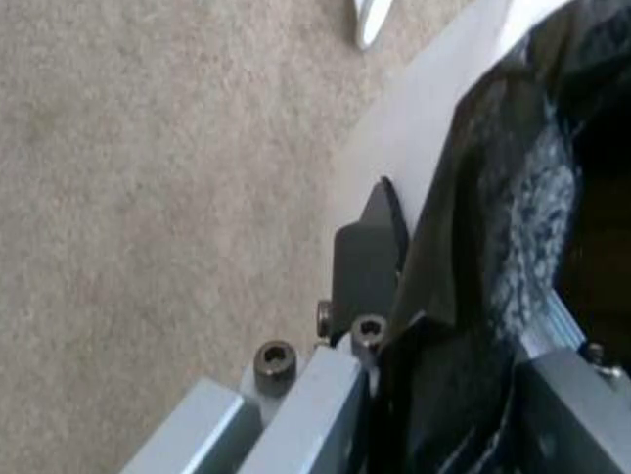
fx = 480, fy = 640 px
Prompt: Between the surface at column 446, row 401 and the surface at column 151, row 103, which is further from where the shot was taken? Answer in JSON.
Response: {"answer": "surface at column 151, row 103"}

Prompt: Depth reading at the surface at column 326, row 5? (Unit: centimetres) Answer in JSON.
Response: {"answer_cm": 55.6}

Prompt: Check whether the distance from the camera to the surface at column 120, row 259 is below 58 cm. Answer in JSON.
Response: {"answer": true}

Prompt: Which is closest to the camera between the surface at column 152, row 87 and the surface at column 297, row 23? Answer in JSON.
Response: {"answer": "surface at column 152, row 87"}

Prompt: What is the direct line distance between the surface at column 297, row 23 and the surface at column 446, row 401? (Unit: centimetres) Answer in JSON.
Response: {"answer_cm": 48.5}

